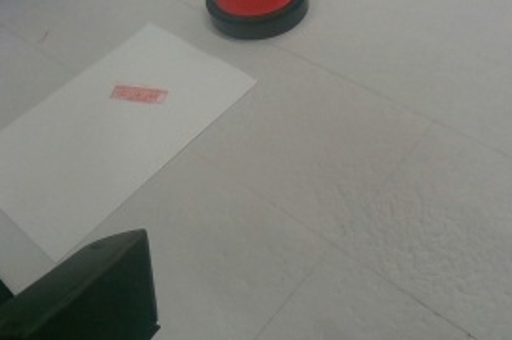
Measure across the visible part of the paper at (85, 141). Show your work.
Actual span ≈ 14.4 cm
Opposite edges: (7, 212), (190, 48)
Apparent span = sqrt((190 - 7)^2 + (212 - 48)^2) = 246 px
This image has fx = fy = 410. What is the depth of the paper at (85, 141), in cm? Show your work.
Distance = focal length * actual span / apparent span = 410 * 14.4 / 246 = 24.0 cm
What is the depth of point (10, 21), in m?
0.30
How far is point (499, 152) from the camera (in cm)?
21.0
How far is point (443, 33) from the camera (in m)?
0.26
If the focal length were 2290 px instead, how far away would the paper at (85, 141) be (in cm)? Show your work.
Distance = focal length * actual span / apparent span = 2290 * 14.4 / 246 = 134.0 cm
